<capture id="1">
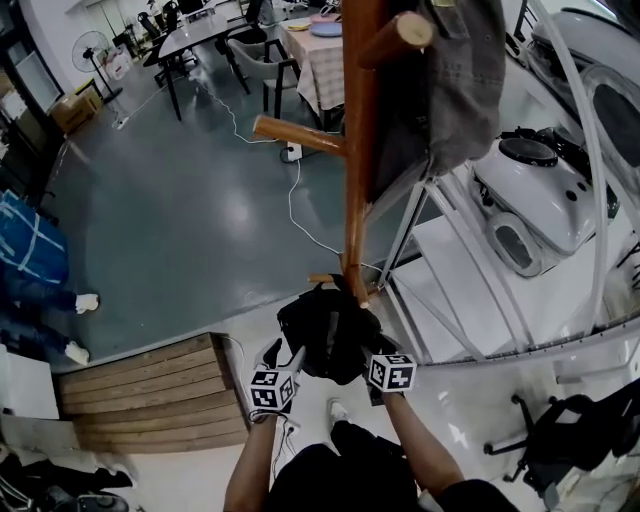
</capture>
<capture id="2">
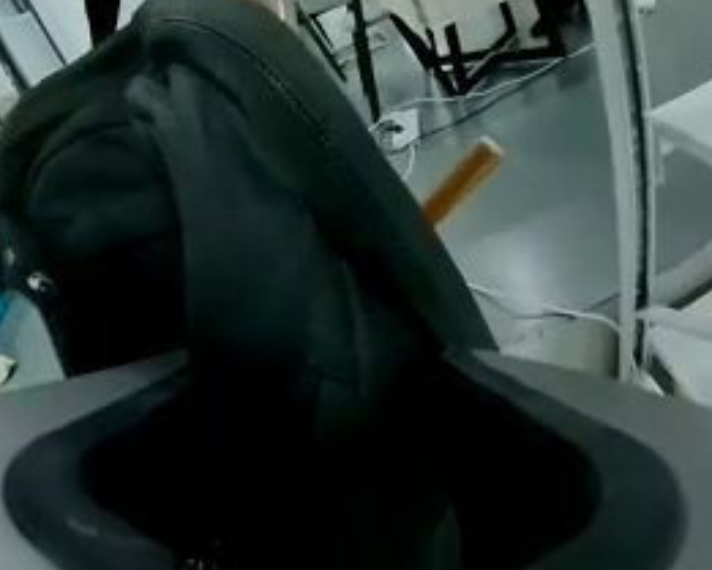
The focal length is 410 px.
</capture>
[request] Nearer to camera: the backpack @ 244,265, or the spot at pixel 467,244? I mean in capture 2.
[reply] the backpack @ 244,265
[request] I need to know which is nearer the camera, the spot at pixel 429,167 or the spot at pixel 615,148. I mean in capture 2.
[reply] the spot at pixel 615,148
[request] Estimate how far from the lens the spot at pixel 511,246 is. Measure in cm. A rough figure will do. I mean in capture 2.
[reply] 94 centimetres
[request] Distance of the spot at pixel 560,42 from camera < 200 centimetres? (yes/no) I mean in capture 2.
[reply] yes
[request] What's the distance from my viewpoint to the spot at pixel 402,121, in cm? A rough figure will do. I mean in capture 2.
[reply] 148 centimetres
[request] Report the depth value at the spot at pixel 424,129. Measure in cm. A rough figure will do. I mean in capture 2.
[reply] 145 centimetres
